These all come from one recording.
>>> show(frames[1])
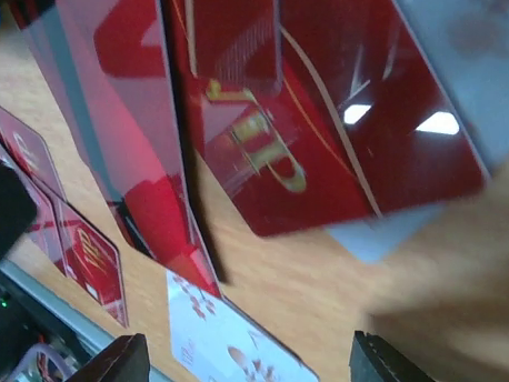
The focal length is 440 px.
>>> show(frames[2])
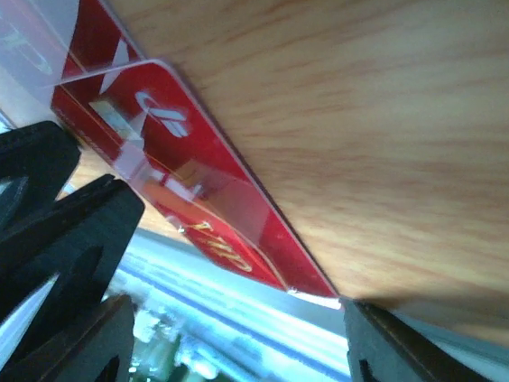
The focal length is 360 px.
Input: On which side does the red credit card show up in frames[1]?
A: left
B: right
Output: A
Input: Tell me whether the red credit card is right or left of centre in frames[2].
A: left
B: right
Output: A
